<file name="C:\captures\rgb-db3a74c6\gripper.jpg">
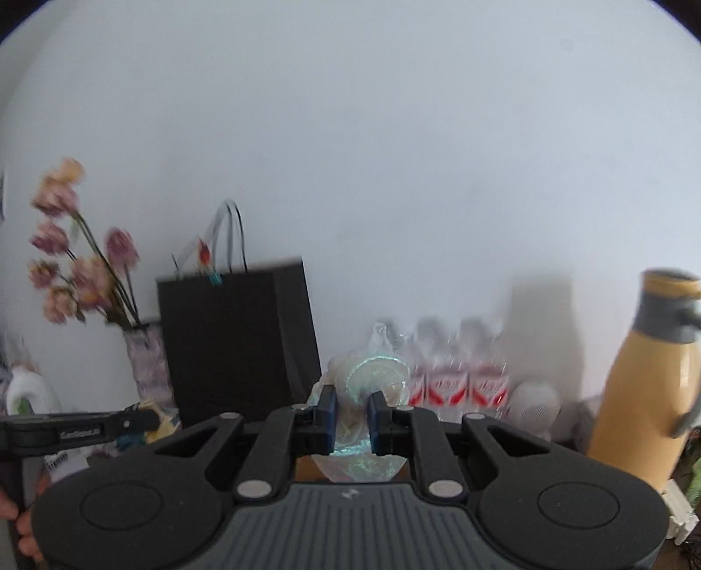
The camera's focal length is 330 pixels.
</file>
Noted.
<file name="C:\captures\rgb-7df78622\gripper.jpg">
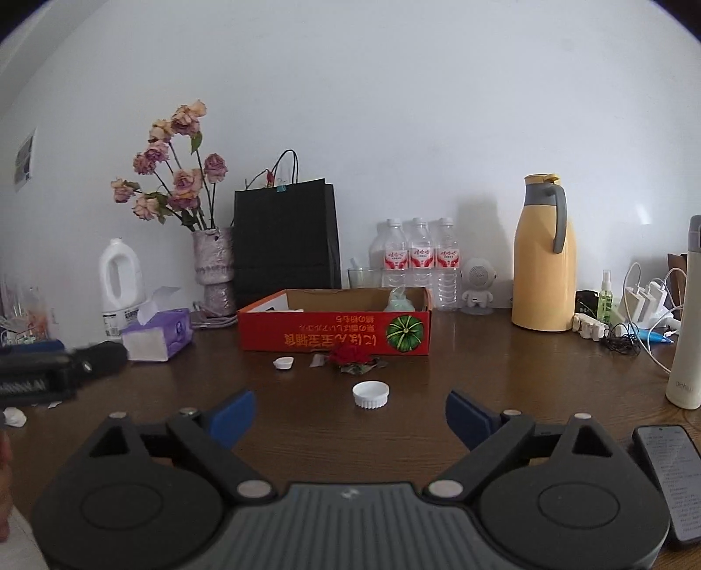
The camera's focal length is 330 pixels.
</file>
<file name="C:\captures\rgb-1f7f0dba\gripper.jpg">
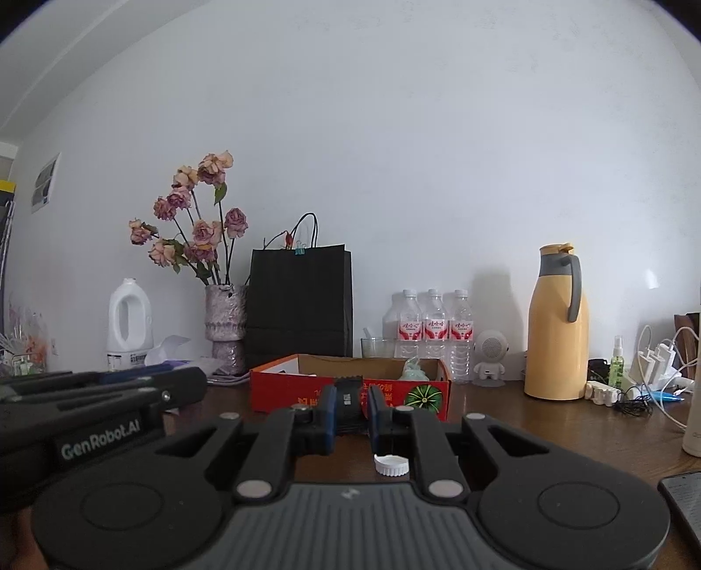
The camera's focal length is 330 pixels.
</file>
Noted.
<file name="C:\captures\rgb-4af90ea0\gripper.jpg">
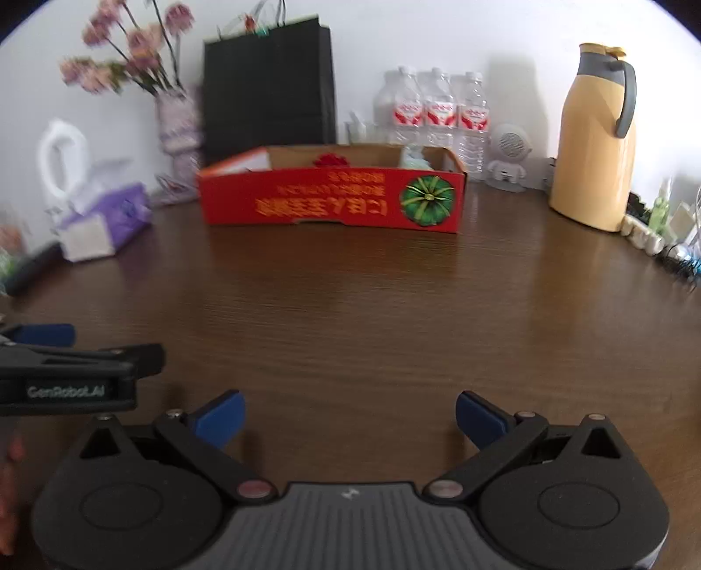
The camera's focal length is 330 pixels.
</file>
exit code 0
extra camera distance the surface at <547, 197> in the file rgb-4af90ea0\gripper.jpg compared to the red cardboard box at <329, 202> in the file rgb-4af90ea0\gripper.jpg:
164 millimetres.
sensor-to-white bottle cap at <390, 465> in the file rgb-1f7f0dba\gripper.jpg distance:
312 millimetres.
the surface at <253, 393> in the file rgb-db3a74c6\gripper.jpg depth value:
454 millimetres.
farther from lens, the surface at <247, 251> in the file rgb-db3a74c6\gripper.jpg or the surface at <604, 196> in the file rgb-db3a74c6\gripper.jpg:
The surface at <247, 251> in the file rgb-db3a74c6\gripper.jpg.
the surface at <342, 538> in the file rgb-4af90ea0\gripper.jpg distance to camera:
44 millimetres.
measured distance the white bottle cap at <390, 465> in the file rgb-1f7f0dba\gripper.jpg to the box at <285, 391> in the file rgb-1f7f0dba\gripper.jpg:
244 millimetres.
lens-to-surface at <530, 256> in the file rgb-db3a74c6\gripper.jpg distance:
405 millimetres.
